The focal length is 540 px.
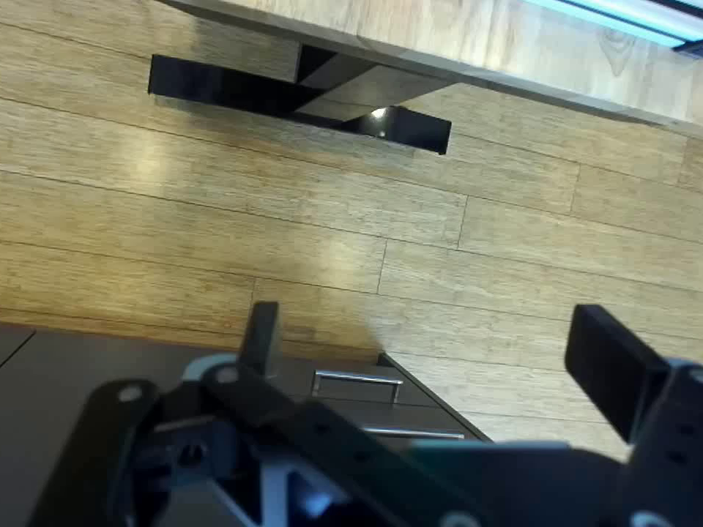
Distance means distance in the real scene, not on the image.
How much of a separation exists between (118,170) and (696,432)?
1170 mm

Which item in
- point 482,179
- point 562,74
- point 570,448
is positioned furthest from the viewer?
point 482,179

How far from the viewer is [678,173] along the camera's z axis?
5.211 feet

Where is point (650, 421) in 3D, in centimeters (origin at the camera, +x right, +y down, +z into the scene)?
(5.2, 2.8, 9.7)

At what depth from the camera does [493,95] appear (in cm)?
135.9

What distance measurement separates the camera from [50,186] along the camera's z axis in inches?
41.97

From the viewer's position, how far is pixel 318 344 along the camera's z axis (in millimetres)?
1301

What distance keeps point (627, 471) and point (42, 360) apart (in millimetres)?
956

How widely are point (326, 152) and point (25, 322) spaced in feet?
2.449

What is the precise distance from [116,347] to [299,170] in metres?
0.546

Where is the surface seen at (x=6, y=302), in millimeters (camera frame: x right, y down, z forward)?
(-709, 81, 1068)

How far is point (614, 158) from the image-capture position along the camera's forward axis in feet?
4.952

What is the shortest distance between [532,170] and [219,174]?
31.62 inches

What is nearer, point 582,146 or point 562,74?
point 562,74

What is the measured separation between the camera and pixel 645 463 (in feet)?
0.276

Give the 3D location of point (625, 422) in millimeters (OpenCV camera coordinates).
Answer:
(66, 39, 134)

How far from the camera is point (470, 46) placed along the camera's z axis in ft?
1.572

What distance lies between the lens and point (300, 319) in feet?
4.193

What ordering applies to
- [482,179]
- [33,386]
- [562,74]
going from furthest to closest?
[482,179] > [33,386] > [562,74]

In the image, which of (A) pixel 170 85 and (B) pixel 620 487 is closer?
(B) pixel 620 487

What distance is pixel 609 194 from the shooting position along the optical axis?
1.520 m

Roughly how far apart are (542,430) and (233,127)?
3.890 feet

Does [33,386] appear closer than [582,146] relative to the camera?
Yes
